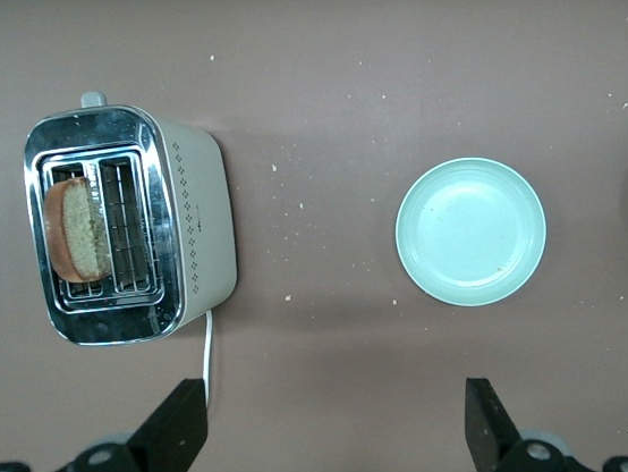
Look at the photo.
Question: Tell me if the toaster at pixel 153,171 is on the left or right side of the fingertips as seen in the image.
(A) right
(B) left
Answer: (B)

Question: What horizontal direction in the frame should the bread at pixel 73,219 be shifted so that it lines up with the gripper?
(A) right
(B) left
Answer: (A)

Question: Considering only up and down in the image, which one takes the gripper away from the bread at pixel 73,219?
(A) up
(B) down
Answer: (B)

